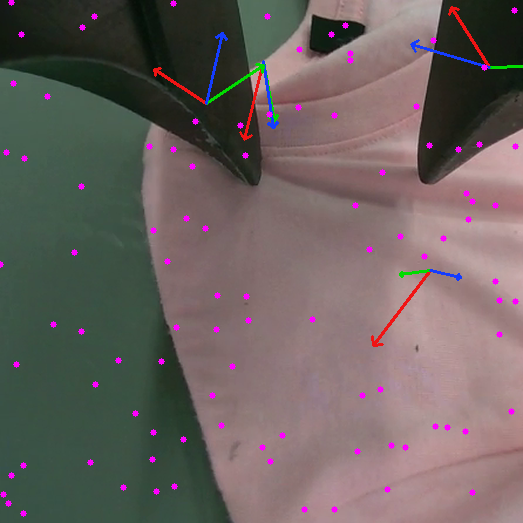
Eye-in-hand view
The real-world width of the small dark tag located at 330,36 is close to 16 millimetres.
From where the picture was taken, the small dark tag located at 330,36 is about 173 millimetres away.
